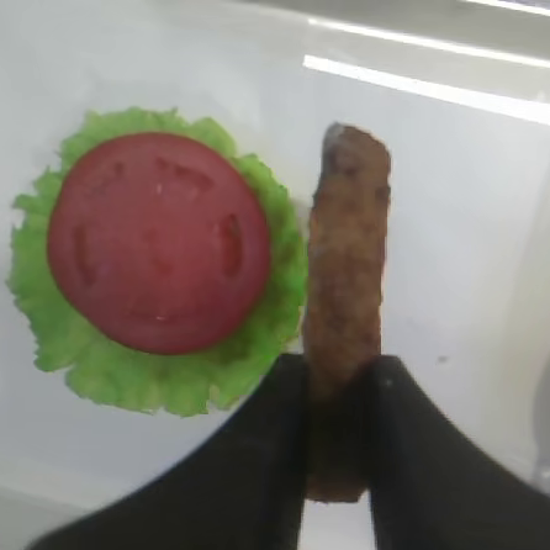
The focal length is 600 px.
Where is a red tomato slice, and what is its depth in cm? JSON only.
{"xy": [158, 234], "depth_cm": 23.2}
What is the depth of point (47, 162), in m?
0.260
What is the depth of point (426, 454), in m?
0.080
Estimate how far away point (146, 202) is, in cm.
23.2
